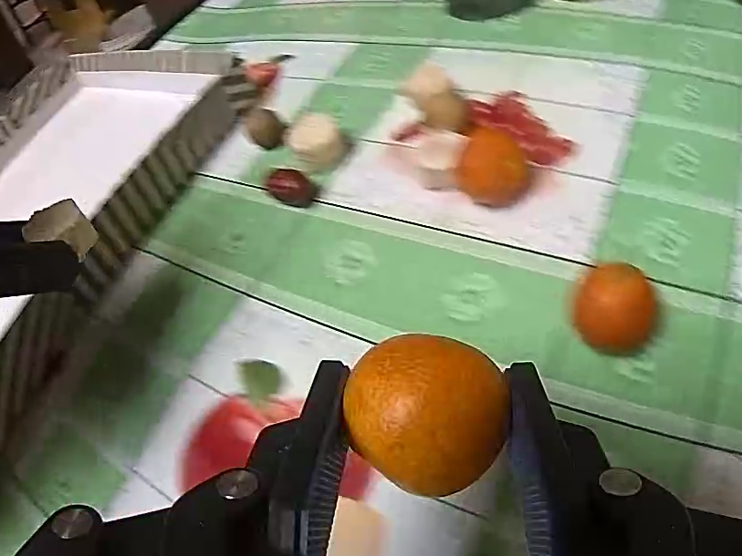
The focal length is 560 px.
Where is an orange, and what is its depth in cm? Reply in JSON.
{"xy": [425, 413], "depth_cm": 9.7}
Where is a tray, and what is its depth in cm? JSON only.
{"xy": [134, 118], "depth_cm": 37.2}
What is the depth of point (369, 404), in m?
0.101
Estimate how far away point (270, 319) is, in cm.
23.1
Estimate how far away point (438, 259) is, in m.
0.234
